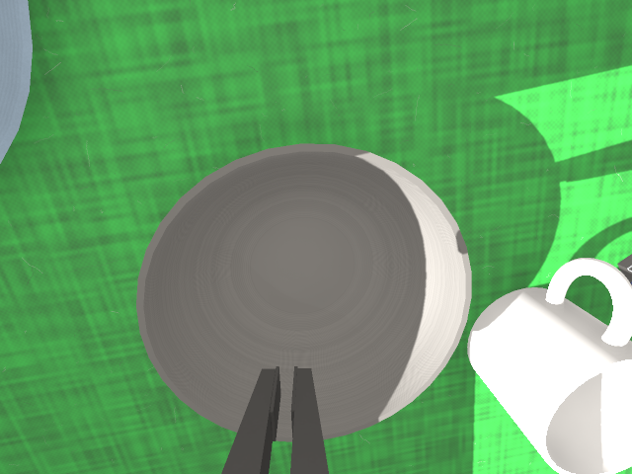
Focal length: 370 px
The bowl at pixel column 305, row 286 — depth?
I'd estimate 8.9 inches.
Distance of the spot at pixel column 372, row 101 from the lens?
Somewhere near 7.8 inches.
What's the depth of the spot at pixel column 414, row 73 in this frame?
Close to 7.7 inches.
